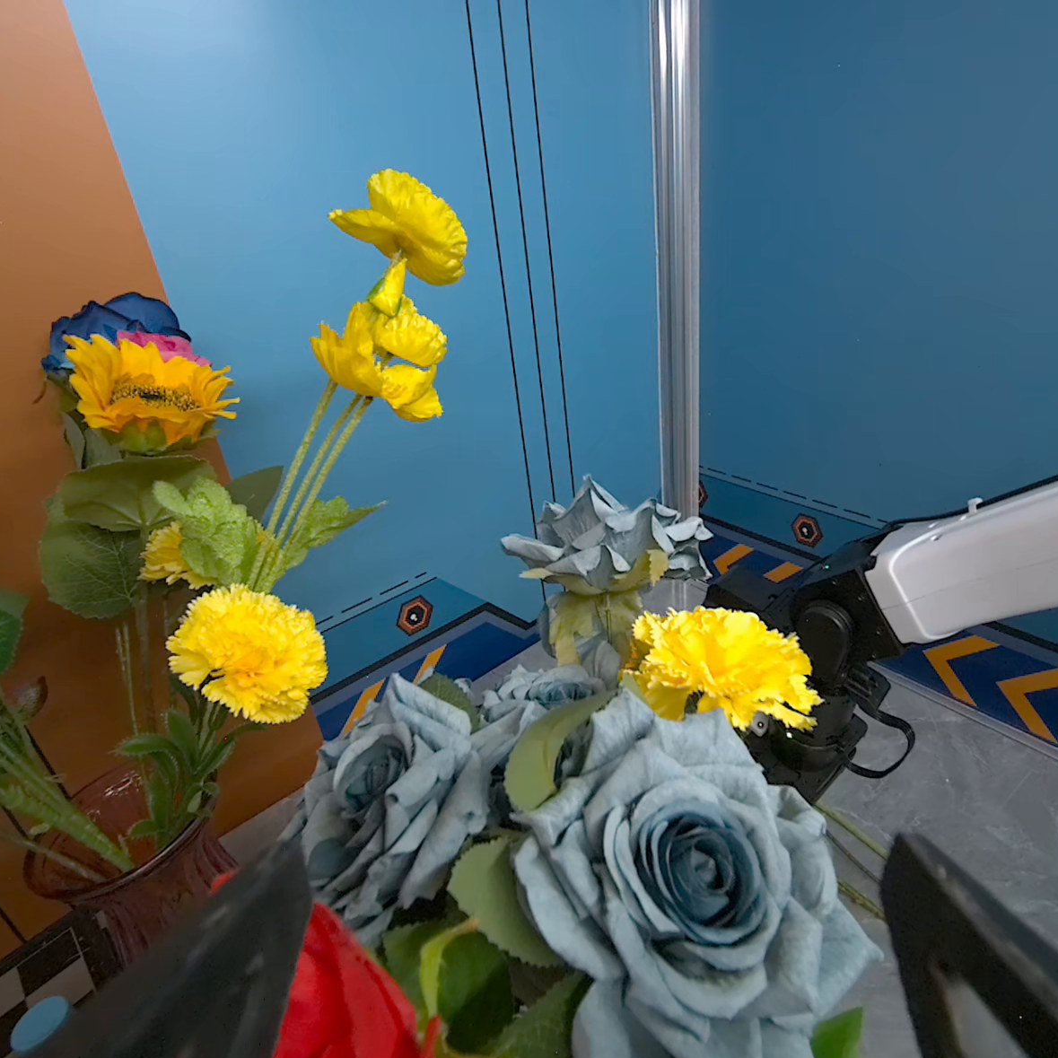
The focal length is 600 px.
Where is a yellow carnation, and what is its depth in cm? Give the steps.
Pixel: (243, 644)
Endpoints: (224, 704), (277, 598)
Size in pixels = sqrt((277 - 224)^2 + (704 - 598)^2) = 119 px
Physical size ≈ 5.7 cm
Depth = focal length * physical size / size in pixels = 600 * 5.7 / 119 = 28.7 cm
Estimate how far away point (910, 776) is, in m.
0.603
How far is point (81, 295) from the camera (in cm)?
44.6
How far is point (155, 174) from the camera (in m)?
0.457
